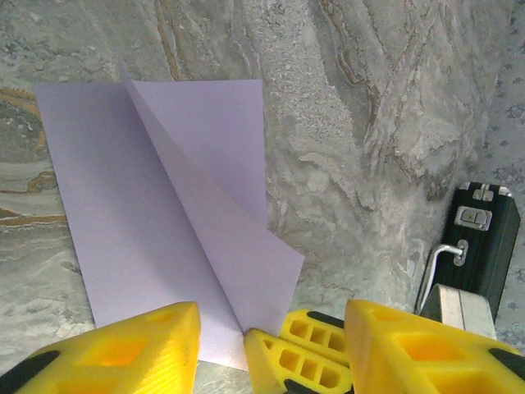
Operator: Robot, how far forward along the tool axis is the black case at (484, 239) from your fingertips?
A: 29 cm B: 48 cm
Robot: A
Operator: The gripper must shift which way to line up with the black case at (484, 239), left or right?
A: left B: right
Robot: B
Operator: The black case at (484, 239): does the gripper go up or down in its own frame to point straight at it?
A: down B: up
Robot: A
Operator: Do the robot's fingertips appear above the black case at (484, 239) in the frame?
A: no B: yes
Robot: A
